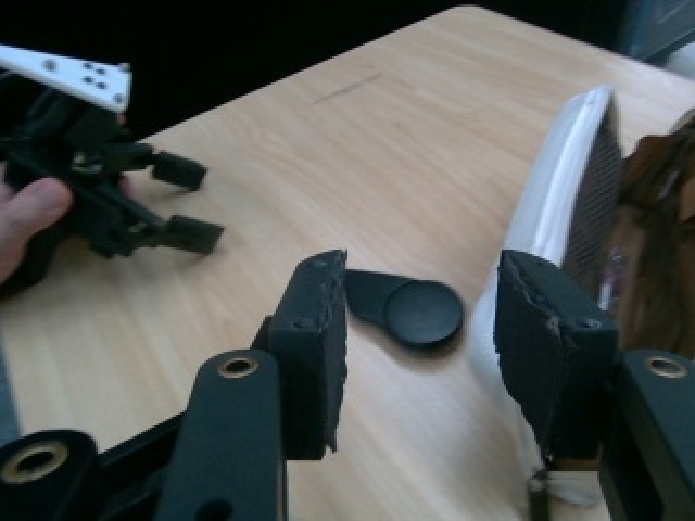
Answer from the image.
1. Quick one: depth of the shoe near column 628, row 218?
A. 0.188 metres B. 0.114 metres C. 0.069 metres D. 0.310 metres
D. 0.310 metres
2. Quick one: depth of pixel column 116, row 294?
A. 0.348 metres B. 0.525 metres C. 0.231 metres D. 0.792 metres
A. 0.348 metres
3. Quick one: depth of pixel column 550, row 81?
A. 0.826 metres B. 0.252 metres C. 0.139 metres D. 0.457 metres
D. 0.457 metres
4. Quick one: depth of pixel column 663, row 359?
A. 0.032 metres B. 0.067 metres
B. 0.067 metres
